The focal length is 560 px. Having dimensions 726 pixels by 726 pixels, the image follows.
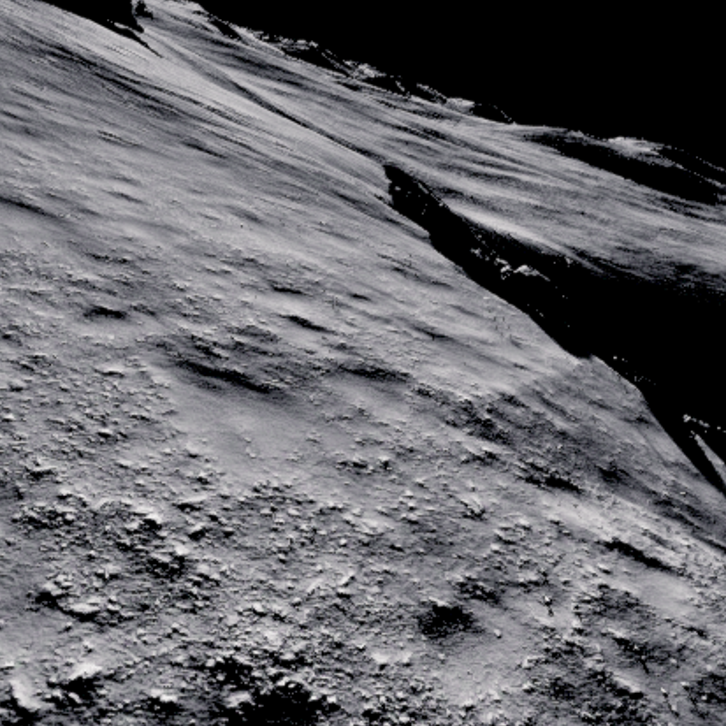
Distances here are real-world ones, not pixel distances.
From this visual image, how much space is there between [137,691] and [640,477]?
21.8 ft

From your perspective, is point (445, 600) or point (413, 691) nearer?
point (413, 691)

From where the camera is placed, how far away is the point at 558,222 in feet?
281

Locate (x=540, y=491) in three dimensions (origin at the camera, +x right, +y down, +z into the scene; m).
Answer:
(1.58, 1.18, 5.18)

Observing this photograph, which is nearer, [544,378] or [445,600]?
[445,600]

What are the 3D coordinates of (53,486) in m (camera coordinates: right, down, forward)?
(-1.89, 0.75, 3.18)

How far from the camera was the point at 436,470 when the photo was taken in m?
4.87

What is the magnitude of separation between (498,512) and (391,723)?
7.44 feet

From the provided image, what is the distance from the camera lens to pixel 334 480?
166 inches

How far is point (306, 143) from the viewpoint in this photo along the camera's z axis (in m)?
22.8

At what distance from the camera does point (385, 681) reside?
9.37 feet

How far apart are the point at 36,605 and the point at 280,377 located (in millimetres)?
3160

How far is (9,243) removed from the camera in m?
5.90

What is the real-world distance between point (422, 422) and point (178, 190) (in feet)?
22.9

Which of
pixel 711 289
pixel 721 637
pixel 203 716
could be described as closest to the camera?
pixel 203 716

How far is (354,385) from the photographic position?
226 inches

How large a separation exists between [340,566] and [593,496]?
11.5ft

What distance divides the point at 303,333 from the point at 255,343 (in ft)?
2.58

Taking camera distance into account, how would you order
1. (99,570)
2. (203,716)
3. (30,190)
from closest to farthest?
(203,716) → (99,570) → (30,190)

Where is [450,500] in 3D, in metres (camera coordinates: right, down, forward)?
(0.69, 1.12, 4.55)

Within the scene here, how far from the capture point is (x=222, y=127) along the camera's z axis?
59.7 ft

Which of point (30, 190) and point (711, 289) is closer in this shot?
point (30, 190)

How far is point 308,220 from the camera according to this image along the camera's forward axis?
11.5 m
